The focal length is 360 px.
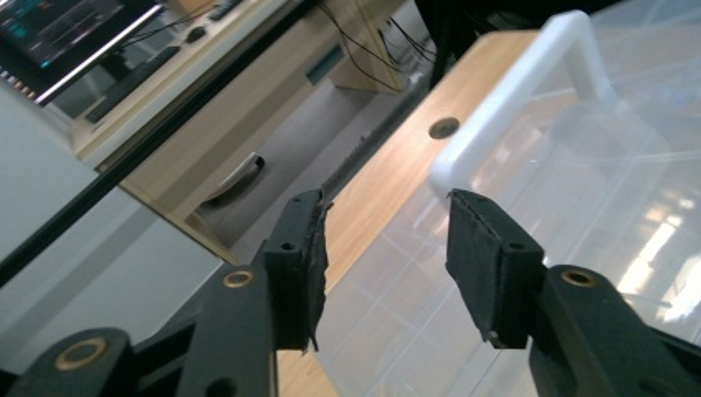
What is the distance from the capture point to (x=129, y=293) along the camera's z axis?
134.3 centimetres

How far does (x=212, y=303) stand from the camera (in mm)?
63

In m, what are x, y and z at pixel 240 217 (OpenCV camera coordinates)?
(-0.569, 0.101, 1.842)

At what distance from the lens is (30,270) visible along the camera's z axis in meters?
1.138

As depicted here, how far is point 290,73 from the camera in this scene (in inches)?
59.38

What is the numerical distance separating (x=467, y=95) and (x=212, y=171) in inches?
44.16

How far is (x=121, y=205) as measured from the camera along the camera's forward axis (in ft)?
4.058

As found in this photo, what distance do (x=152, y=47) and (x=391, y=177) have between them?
6.201 feet

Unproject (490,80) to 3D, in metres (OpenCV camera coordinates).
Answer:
(0.227, -0.193, 0.586)

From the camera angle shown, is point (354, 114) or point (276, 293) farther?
point (354, 114)

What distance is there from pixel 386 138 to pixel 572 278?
163.3 centimetres

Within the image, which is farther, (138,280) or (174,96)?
(138,280)

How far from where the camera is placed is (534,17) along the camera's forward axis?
1.305 metres

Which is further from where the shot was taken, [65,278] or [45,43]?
[45,43]

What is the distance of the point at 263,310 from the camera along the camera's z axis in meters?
0.061

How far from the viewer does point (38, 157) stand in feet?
3.502

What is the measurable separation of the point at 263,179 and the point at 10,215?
1.059m

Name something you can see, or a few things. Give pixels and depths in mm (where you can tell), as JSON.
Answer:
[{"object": "dark monitor", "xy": [66, 27], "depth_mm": 1335}, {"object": "white handle", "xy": [528, 88]}]
